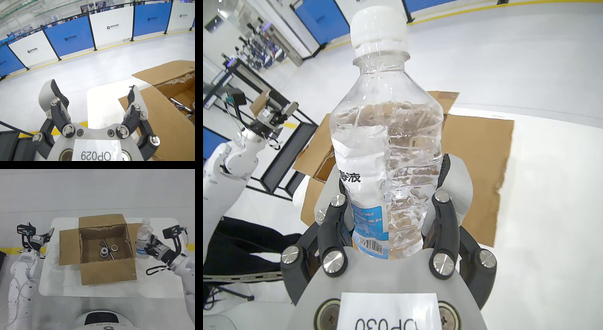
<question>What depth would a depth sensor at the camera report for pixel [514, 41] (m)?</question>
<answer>1.36 metres</answer>
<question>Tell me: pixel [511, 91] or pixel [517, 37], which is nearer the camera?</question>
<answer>Pixel [511, 91]</answer>
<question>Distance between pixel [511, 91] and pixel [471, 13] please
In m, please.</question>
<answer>1.61 metres</answer>
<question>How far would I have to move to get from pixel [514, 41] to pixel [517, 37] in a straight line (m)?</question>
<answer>0.07 metres</answer>
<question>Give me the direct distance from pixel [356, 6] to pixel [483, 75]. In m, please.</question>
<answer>2.81 metres</answer>
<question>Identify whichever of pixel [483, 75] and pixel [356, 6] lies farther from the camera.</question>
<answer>Pixel [356, 6]</answer>
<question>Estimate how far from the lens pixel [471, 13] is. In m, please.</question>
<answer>1.86 metres</answer>
